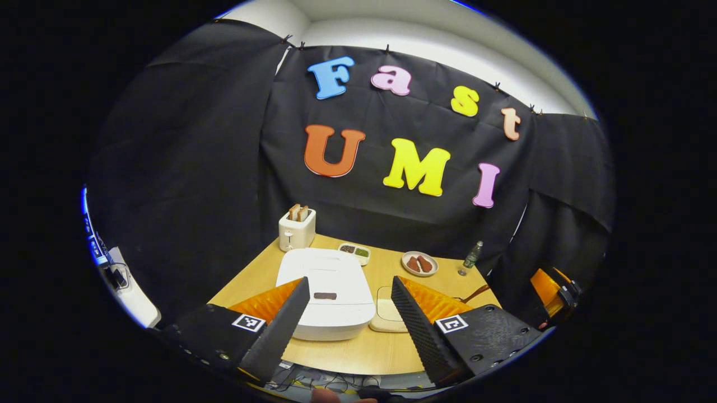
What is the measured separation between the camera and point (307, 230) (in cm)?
71.0

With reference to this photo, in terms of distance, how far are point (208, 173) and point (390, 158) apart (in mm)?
886

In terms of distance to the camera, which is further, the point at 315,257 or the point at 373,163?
the point at 373,163

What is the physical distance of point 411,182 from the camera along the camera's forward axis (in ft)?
3.037

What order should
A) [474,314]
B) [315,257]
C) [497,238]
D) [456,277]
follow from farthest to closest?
1. [497,238]
2. [456,277]
3. [315,257]
4. [474,314]

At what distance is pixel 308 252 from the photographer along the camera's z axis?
1.592 feet

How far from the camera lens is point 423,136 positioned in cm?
84.0

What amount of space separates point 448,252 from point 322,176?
933 millimetres

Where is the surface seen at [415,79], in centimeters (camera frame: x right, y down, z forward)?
(32.4, -79.6, 71.6)

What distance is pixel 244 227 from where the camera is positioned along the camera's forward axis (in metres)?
0.833

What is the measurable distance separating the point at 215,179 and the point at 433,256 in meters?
1.293

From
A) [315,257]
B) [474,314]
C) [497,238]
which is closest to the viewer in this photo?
[474,314]

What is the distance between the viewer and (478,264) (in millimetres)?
894

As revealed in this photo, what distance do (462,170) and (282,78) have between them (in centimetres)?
118.6

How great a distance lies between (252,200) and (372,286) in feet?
2.514

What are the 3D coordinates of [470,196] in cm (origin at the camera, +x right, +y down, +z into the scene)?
(65.3, -6.5, 88.9)

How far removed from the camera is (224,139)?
56.8 centimetres

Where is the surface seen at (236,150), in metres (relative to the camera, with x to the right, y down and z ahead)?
(-0.562, -0.293, 0.652)

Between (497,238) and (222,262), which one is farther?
(497,238)

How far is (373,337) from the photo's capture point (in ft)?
1.161

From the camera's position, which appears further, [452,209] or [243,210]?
[452,209]

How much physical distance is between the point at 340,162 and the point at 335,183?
0.436ft

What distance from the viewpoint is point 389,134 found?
84.8 cm
